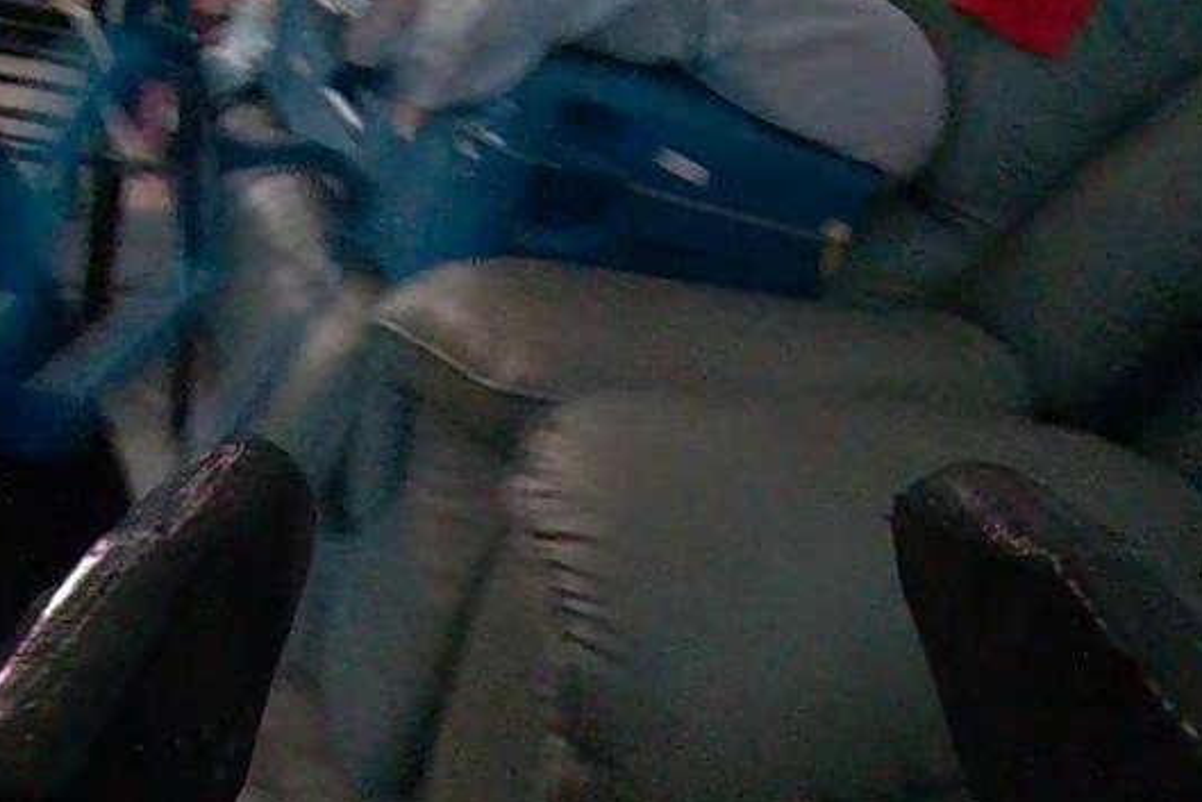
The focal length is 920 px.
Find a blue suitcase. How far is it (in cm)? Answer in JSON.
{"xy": [607, 162], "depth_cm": 71.0}
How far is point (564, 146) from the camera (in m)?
0.69
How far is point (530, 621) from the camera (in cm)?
49.9
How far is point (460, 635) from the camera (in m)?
0.66
